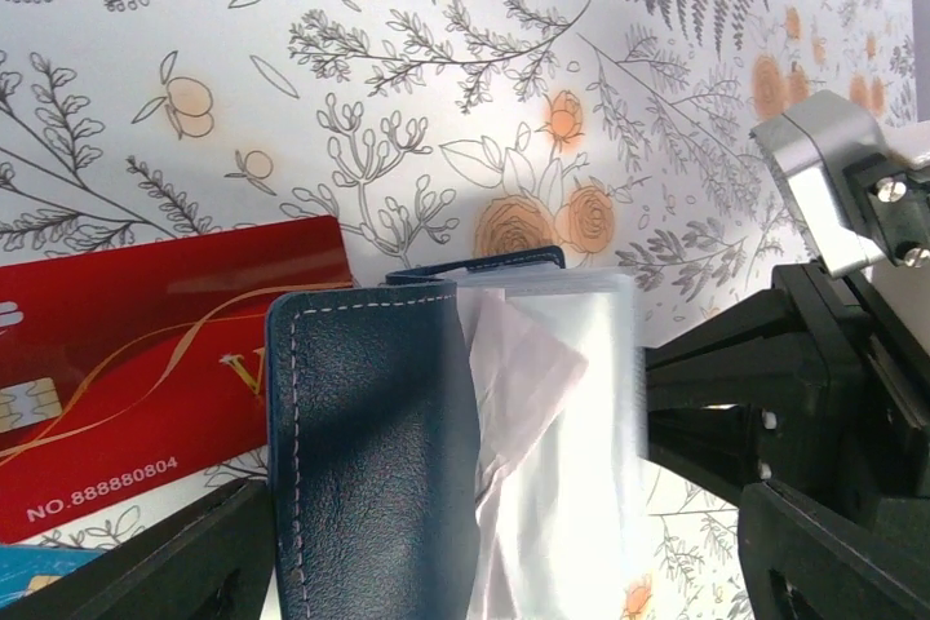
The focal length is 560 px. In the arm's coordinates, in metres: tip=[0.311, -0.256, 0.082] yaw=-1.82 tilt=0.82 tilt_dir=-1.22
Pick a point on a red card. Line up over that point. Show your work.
Red card: pixel (106, 342)
Going straight down, the gripper lands at: (413, 471)
Offset right in the image ≈ -0.049 m
Offset up in the image ≈ 0.028 m
Image right, in the arm's axes = (cos(yaw), sin(yaw)) = (cos(-1.82), sin(-1.82)) = (-0.247, -0.969)
Image up, in the arm's axes = (-sin(yaw), cos(yaw)) = (0.969, -0.247)
Move = offset right · image right + offset up · image up = -0.049 · (-0.247, -0.969) + 0.028 · (0.969, -0.247) = (0.039, 0.041) m
Target = tip + move = (0.311, -0.256) + (0.039, 0.041) = (0.350, -0.215) m
Length of the move = √(0.039² + 0.041²) = 0.057 m
Already lined up (within 0.02 m)? 0.057 ≥ 0.02, so no
